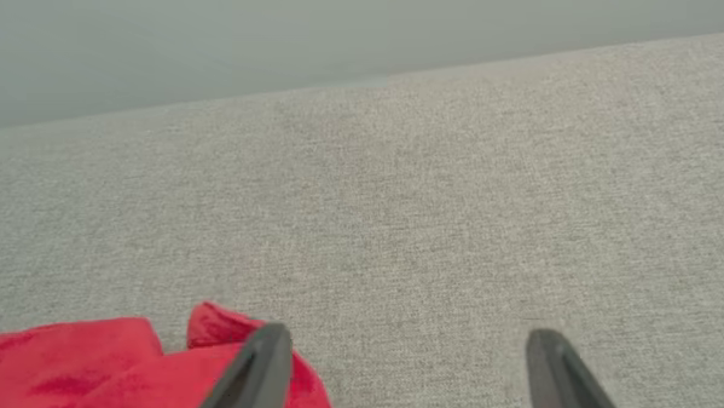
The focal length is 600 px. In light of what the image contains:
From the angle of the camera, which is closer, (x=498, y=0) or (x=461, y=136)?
(x=461, y=136)

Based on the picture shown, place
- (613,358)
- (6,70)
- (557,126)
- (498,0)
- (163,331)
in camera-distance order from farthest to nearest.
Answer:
(6,70)
(498,0)
(557,126)
(163,331)
(613,358)

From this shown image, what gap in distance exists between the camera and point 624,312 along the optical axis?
19.0 centimetres

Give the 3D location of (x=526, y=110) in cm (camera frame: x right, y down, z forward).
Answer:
(8.0, -4.4, 29.5)

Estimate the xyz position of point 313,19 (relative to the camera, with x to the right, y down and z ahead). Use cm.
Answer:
(-3.9, -14.7, 51.1)

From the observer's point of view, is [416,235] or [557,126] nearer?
[416,235]

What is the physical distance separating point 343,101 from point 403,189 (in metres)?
0.096

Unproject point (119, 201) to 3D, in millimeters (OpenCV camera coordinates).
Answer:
(-110, 0, 276)

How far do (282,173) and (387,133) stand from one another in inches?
2.16

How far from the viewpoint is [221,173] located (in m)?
0.283

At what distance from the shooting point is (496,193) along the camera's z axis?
24.5cm

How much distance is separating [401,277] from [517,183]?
7.0 cm

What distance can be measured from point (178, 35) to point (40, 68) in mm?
141

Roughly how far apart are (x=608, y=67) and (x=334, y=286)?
204 millimetres

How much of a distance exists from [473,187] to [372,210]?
4.3 centimetres

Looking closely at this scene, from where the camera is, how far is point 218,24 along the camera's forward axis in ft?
1.713

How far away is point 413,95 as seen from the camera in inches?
12.83

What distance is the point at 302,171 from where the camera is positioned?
0.275 m

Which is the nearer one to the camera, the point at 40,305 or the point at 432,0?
the point at 40,305

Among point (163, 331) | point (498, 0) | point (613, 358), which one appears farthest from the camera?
point (498, 0)

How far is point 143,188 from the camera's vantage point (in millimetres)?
282

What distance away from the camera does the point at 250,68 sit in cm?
54.4

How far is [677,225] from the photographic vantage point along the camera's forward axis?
0.218m
